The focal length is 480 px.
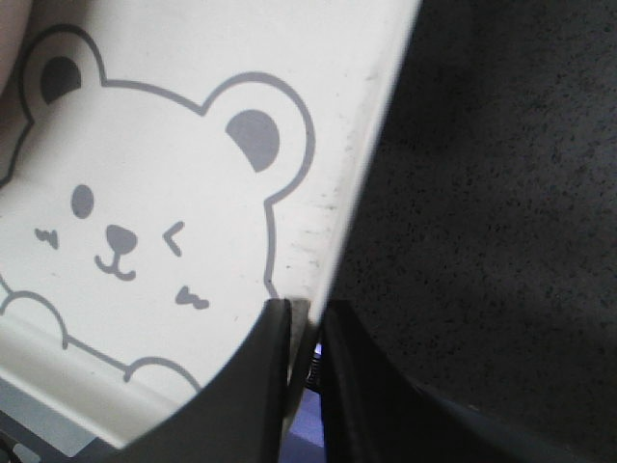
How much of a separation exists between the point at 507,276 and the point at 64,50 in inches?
7.65

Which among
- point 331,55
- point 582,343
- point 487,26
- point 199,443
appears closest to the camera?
point 199,443

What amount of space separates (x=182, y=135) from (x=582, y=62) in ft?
0.599

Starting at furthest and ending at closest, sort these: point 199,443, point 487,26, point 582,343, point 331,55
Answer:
point 487,26 > point 582,343 > point 331,55 > point 199,443

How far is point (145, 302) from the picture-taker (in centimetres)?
14.8

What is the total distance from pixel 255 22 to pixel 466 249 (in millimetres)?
139

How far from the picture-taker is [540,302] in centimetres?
20.6

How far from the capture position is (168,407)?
0.468ft

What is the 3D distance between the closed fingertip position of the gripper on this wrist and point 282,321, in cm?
2.1

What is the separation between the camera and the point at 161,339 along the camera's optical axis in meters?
0.144

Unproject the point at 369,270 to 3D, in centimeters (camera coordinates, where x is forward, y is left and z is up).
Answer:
(23.1, -3.0, -2.7)

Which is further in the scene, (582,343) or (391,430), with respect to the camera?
(582,343)

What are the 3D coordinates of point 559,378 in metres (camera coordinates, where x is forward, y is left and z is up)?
(0.199, -0.104, -0.068)

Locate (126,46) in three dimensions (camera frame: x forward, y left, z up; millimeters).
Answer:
(151, 58, 53)

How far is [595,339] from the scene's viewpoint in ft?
0.647

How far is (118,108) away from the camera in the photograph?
15.3cm

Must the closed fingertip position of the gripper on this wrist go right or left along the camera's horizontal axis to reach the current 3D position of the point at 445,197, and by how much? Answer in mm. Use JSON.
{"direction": "right", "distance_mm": 65}

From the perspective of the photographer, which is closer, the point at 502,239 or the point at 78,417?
the point at 78,417

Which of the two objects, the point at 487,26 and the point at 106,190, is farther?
the point at 487,26

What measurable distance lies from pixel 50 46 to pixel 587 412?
242mm

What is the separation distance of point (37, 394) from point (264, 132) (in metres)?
0.111

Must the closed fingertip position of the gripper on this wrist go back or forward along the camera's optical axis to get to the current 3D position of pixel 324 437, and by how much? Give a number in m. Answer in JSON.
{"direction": "back", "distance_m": 0.019}

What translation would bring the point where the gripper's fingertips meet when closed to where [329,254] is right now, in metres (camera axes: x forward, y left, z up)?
(0.006, -0.005, 0.019)

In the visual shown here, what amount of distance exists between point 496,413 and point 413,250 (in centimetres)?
7.7

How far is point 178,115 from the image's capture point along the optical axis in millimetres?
147

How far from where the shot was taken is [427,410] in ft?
0.234

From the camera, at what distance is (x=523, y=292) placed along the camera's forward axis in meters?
0.208
